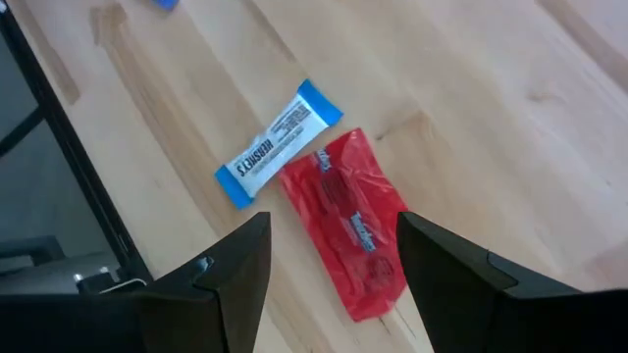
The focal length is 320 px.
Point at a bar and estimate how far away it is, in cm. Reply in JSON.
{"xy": [278, 144], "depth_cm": 20.9}
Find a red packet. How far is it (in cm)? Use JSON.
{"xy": [349, 221], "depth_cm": 19.8}
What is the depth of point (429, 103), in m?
0.196
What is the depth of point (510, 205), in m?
0.182
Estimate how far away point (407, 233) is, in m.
0.101
